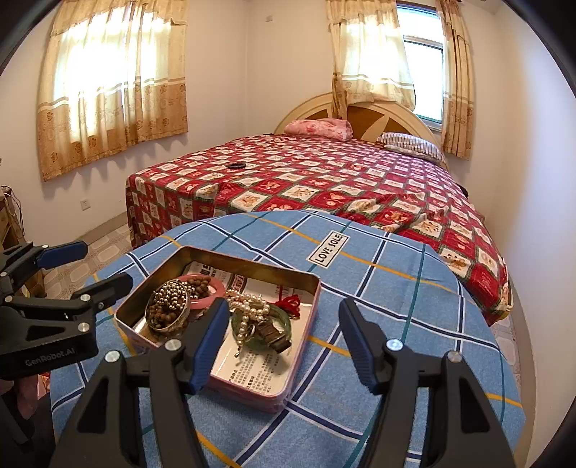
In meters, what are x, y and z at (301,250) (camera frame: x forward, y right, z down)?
(0.353, 0.032, 0.007)

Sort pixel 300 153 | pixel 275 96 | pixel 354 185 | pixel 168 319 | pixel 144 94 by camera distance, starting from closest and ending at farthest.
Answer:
pixel 168 319, pixel 354 185, pixel 300 153, pixel 144 94, pixel 275 96

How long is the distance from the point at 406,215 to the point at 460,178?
1933 mm

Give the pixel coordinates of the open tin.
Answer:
(310, 284)

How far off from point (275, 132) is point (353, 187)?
216.5 cm

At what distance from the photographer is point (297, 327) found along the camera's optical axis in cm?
23.5

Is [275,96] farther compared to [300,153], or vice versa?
[275,96]

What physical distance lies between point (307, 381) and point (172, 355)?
16.1 cm

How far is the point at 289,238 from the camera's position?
374 mm

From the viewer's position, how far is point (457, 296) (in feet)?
0.79

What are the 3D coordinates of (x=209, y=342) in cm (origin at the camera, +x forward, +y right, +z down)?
(8.3, -3.0, 4.0)

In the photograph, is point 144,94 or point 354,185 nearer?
point 354,185

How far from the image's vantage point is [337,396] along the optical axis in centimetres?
16.5

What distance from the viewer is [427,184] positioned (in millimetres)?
800

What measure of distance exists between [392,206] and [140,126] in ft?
6.34

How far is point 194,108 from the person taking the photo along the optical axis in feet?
6.13

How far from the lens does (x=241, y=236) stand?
0.38 meters

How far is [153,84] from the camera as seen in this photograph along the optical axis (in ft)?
4.30
